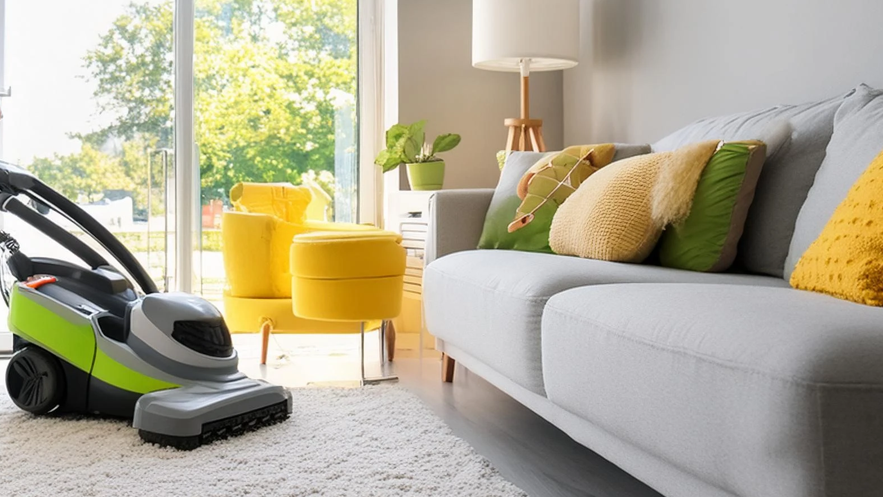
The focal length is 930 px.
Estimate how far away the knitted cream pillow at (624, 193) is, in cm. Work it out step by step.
Opposite edges: (592, 259), (713, 139)
Real size ≈ 39.3 cm
Size in pixels = √((713 − 592)² + (259 − 139)²) = 170 px
Depth = focal length × real size ÷ size in pixels = 930 × 39.3 ÷ 170 = 215.0 cm
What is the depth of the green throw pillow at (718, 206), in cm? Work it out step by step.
Opposite edges: (730, 142), (690, 270)
Real size ≈ 29.6 cm
Size in pixels = √((730 − 690)² + (270 − 142)²) = 134 px
Depth = focal length × real size ÷ size in pixels = 930 × 29.6 ÷ 134 = 205.4 cm
